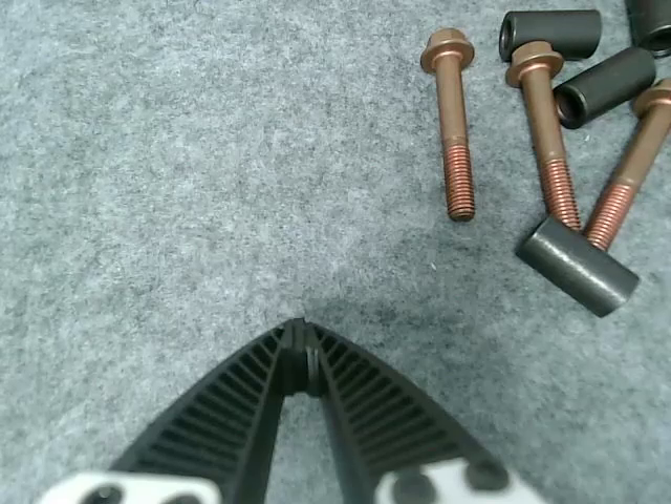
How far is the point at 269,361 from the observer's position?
115 millimetres

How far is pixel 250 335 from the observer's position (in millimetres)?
162

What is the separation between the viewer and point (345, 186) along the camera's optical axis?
0.590 feet

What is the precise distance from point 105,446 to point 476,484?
0.125 metres

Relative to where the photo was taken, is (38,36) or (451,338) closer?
(451,338)

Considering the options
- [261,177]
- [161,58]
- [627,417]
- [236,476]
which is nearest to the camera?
[236,476]

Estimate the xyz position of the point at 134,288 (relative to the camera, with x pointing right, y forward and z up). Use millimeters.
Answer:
(-71, 168, -13)

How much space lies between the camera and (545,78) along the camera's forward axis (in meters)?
0.179

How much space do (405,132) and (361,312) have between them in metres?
0.074

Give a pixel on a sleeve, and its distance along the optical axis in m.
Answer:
[578, 265], 0.152 m

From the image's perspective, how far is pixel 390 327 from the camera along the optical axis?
0.162 metres

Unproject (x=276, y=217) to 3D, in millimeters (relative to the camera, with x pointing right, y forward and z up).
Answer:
(-22, 176, 13)

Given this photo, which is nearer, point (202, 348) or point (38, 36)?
point (202, 348)

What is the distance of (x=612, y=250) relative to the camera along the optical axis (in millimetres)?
169

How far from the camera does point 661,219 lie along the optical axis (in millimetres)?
173

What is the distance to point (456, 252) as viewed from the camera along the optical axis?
0.170 metres

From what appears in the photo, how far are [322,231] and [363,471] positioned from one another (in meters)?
0.106

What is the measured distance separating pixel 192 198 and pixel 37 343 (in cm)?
7.2
